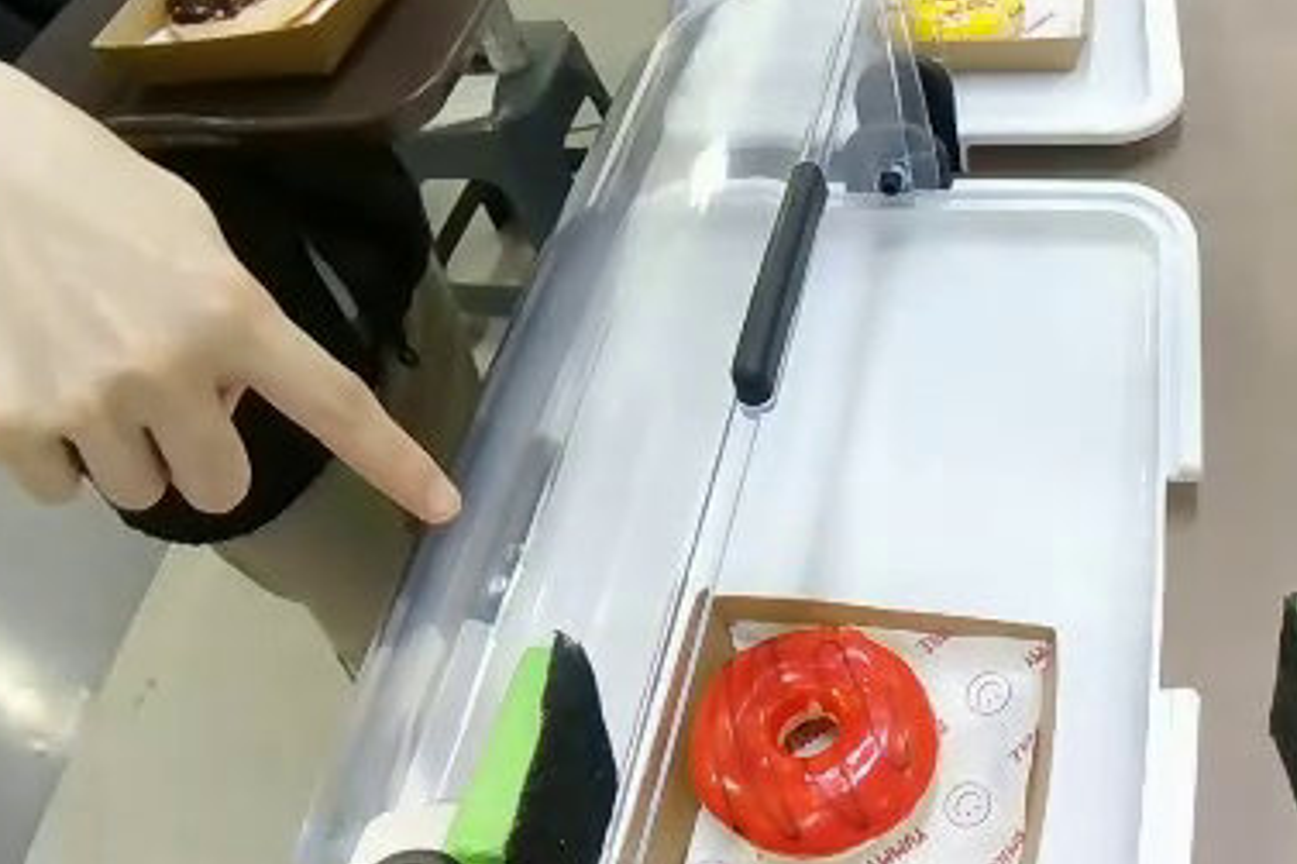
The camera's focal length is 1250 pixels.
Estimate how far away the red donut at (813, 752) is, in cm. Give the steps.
Actual size ≈ 9.1 cm
Edge pixels: (700, 794), (922, 692)
Size in pixels = √((922 - 700)² + (794 - 692)²) = 244 px
Depth = focal length · actual size / size in pixels = 1250 · 9.1 / 244 = 46.6 cm
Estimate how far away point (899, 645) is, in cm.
48.4
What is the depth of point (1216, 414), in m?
0.56
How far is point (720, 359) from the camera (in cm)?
37.9
